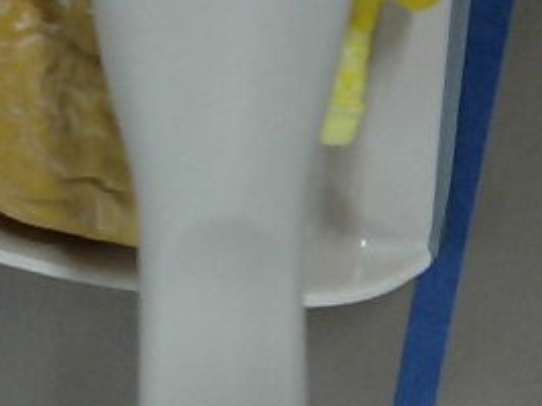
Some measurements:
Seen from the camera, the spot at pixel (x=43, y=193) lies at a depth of 18.3 cm.
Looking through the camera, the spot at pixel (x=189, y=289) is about 11.5 cm away.
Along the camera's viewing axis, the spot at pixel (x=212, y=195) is 11.5 cm out.
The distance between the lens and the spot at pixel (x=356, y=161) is 22.6 cm.
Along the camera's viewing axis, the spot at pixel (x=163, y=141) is 11.6 cm out.
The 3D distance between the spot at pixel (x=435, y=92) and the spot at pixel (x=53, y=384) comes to 12.9 cm.
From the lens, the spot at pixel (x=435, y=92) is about 22.4 cm away.
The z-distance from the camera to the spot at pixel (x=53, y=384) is 25.8 cm.
